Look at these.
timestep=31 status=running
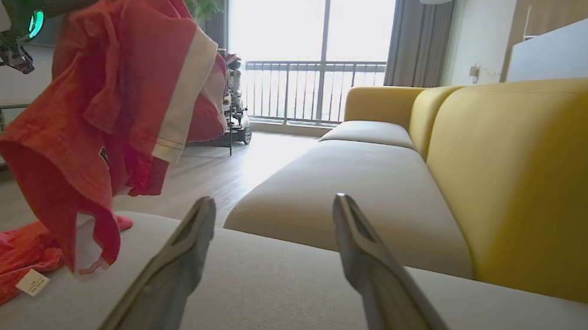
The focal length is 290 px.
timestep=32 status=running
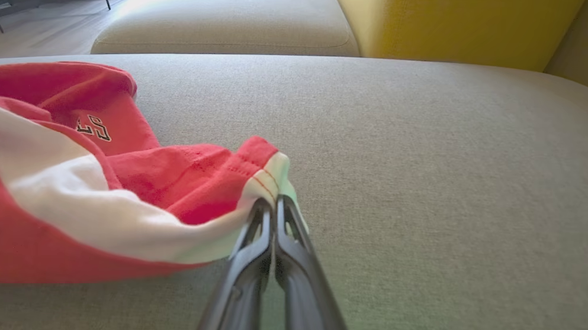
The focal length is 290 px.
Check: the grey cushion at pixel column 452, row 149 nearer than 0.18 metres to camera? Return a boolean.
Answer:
false
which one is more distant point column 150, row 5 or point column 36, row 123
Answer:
point column 150, row 5
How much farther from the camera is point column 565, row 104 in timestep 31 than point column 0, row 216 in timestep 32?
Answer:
0.4 metres
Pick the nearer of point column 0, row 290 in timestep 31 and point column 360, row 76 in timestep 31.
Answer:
point column 0, row 290 in timestep 31
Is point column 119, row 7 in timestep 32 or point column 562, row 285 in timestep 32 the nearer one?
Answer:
point column 562, row 285 in timestep 32
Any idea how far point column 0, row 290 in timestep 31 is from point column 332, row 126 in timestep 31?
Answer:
4.0 metres
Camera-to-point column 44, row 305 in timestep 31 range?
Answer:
0.3 metres
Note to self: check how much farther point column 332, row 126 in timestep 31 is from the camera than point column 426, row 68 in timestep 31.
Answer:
0.5 metres
